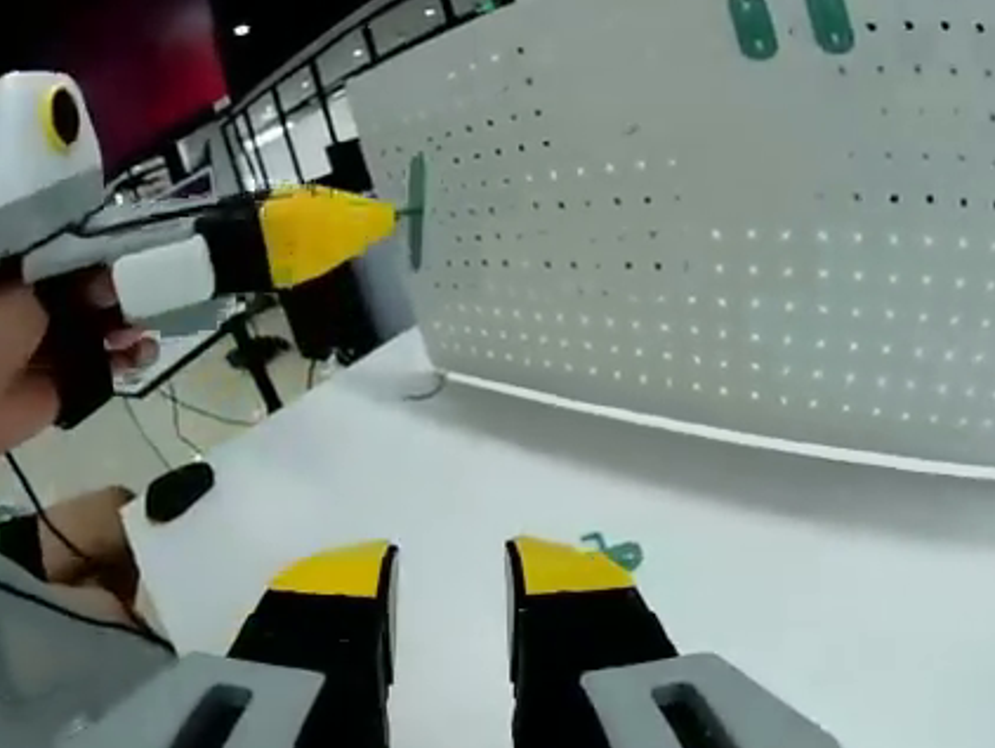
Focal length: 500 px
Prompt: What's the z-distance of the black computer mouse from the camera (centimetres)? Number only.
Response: 47.2

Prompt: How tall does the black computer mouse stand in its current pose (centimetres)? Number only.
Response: 2.9

